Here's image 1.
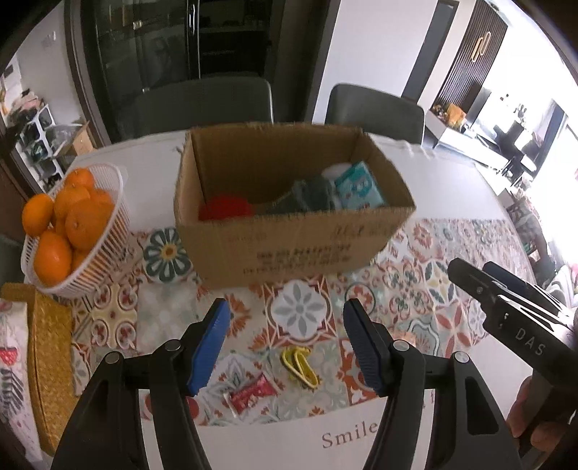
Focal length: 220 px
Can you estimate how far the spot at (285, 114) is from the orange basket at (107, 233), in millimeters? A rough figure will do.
1603
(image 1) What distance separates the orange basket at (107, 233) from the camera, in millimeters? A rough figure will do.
228
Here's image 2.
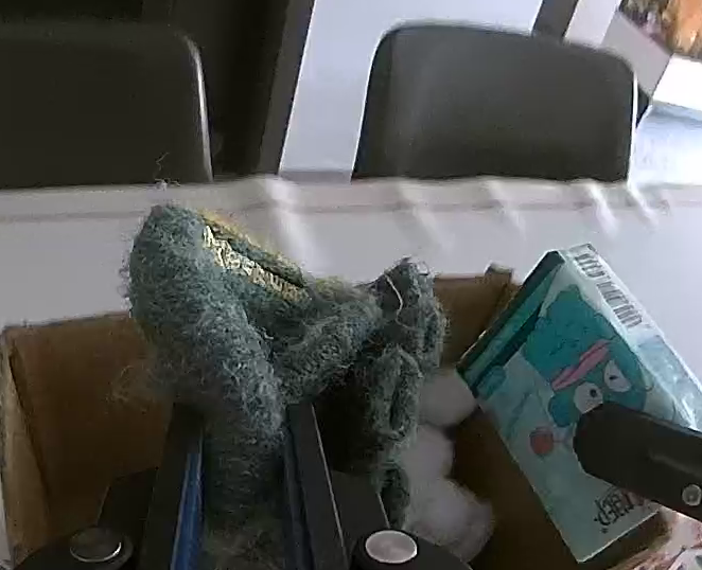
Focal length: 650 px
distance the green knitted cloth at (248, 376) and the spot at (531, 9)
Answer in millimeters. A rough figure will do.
1620
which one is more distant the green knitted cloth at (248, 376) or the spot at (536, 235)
spot at (536, 235)
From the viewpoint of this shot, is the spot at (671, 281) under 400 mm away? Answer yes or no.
no
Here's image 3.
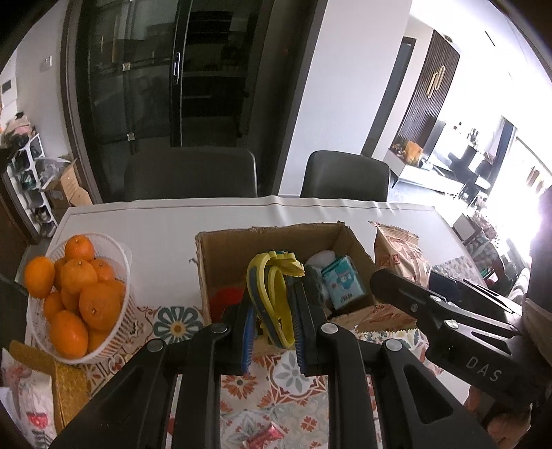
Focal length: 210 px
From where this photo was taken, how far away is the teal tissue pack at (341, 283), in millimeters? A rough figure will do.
302
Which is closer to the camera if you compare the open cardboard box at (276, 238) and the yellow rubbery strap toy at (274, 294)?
yellow rubbery strap toy
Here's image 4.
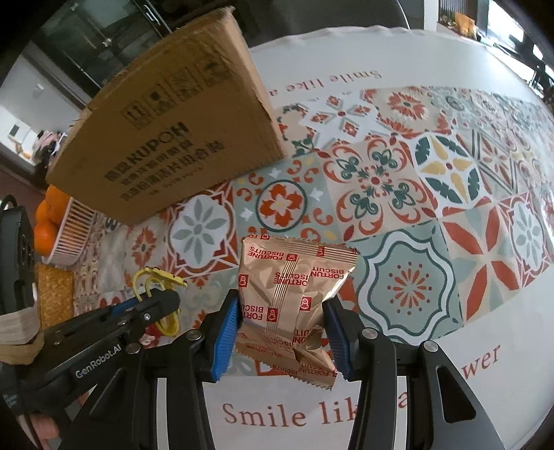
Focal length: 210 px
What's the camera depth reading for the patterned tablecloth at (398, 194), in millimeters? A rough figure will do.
169
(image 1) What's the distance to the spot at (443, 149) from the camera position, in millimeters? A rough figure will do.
2012
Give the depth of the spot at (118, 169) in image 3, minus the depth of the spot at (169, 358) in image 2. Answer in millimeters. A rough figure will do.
1128
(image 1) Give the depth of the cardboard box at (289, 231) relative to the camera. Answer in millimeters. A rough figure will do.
190
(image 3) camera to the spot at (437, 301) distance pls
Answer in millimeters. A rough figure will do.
82
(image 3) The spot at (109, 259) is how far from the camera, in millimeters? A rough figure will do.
327
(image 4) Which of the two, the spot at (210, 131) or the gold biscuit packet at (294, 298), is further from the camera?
spot at (210, 131)
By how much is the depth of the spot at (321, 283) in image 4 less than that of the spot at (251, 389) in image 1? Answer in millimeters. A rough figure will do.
116
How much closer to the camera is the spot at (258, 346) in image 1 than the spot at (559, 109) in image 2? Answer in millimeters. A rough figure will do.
433
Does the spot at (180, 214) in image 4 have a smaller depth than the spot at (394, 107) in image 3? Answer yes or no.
yes
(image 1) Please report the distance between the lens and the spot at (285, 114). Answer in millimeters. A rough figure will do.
1474
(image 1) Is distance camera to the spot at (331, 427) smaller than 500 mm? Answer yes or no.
yes
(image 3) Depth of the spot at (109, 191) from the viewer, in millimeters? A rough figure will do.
1337
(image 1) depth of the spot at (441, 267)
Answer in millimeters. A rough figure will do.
357
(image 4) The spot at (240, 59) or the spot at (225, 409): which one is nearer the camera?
spot at (240, 59)
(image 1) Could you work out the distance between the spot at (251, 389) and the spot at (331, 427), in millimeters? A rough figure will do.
121
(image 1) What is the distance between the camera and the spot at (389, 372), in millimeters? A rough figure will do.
64
